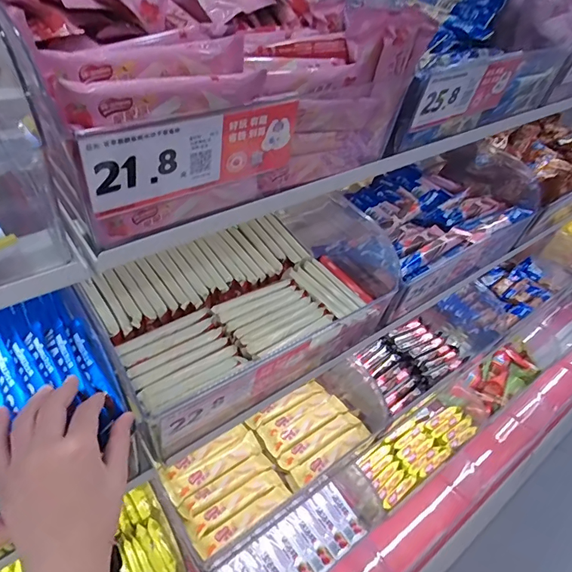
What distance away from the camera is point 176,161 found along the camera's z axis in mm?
314

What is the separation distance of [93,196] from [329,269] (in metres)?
0.367

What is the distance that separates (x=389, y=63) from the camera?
0.397m

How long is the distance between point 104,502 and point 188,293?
0.885 ft

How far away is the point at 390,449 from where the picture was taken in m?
0.924

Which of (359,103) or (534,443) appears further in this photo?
(534,443)

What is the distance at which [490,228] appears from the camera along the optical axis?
0.648 metres

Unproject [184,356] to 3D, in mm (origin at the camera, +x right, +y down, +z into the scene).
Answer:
(-109, 76, 464)

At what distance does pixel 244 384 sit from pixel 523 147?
2.324ft

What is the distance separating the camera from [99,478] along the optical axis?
301 mm

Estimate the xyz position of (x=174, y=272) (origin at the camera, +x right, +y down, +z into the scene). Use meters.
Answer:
(-0.142, -0.018, 0.552)

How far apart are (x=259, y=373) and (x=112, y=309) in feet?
0.638

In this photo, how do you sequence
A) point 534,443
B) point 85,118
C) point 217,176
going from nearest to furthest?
point 85,118 → point 217,176 → point 534,443

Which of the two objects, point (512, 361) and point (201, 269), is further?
point (512, 361)

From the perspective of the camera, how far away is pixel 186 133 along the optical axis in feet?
0.987

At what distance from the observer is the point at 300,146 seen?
390 millimetres

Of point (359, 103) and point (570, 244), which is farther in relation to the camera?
point (570, 244)

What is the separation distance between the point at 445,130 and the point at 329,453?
494 millimetres

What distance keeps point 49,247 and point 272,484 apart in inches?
19.11

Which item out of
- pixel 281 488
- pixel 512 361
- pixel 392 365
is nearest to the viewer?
pixel 281 488

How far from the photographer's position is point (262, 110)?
12.94 inches

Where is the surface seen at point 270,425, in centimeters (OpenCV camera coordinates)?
(-2.6, 23.1, 71.9)

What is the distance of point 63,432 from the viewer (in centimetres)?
29.8
